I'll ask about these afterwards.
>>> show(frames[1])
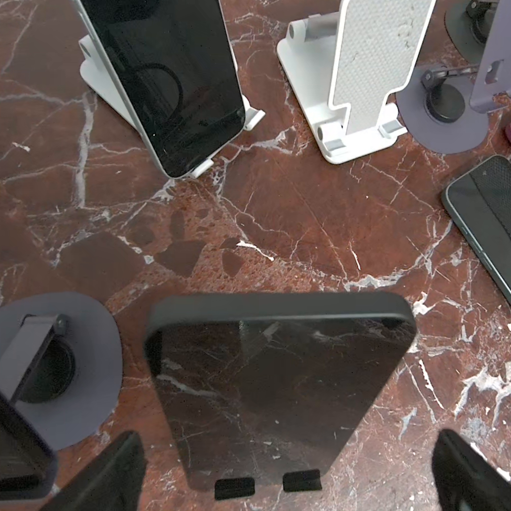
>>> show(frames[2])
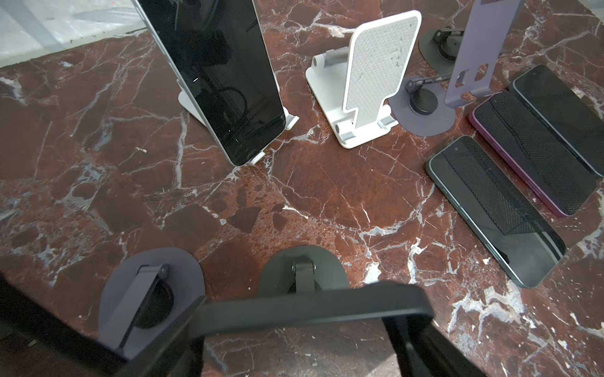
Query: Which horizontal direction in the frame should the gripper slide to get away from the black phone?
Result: left
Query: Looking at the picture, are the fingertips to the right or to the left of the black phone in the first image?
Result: right
